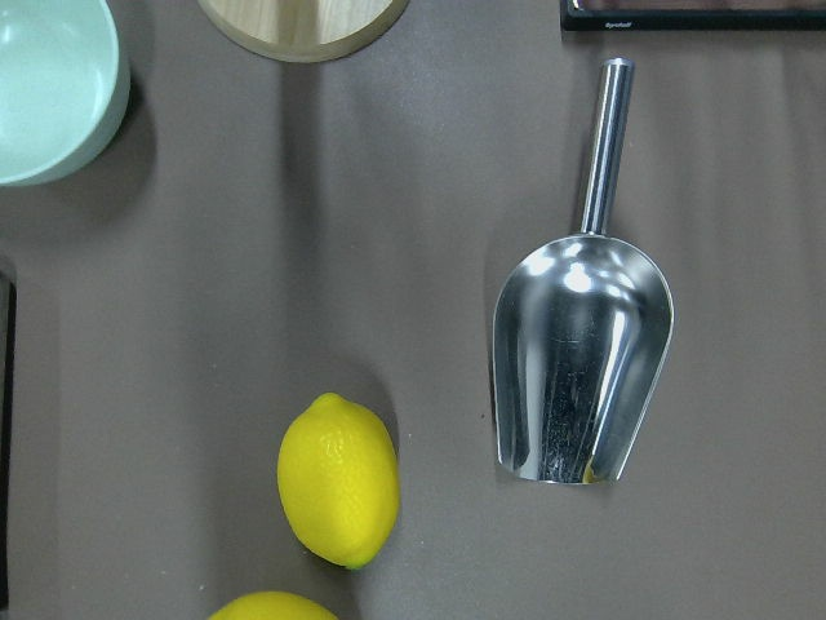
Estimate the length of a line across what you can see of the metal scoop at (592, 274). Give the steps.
True size ≈ 8.0 cm
Edge pixels: (531, 254), (672, 301)
Apparent size = sqrt((672 - 531)^2 + (301 - 254)^2) = 149 px
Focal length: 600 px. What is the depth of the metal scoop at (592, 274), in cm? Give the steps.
Distance from the camera = focal length * true size / apparent size = 600 * 8.0 / 149 = 32.2 cm
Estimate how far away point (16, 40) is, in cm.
36.1
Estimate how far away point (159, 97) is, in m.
0.371
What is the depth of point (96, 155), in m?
0.369
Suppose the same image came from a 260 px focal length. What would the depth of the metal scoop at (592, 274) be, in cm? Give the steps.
Distance from the camera = focal length * true size / apparent size = 260 * 8.0 / 149 = 14.0 cm
